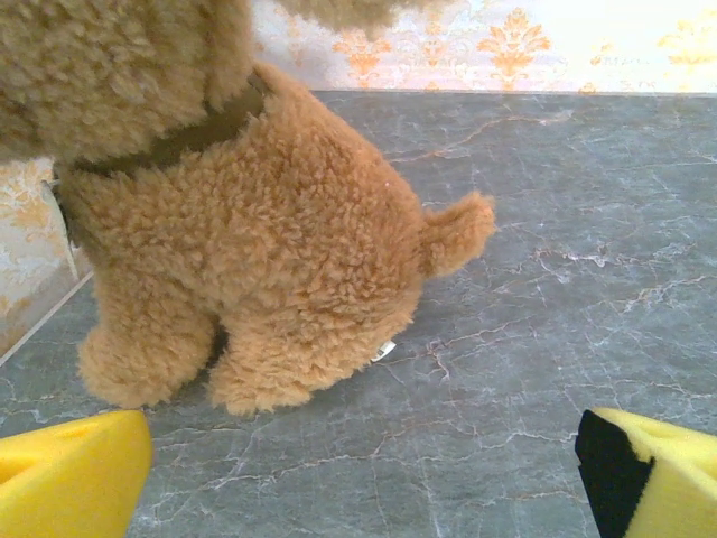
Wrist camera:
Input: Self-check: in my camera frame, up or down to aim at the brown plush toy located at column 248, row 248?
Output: That's a move up.
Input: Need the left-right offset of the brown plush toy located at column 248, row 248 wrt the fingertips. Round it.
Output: 4 centimetres to the left or so.
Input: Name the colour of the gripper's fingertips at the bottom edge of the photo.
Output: Yellow, with some black
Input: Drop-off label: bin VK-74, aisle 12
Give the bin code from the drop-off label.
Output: VK-74
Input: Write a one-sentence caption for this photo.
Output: A fluffy brown stuffed animal sits on a dark grey marbled surface in front of a robot gripper.
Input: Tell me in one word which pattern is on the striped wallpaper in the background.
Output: Floral
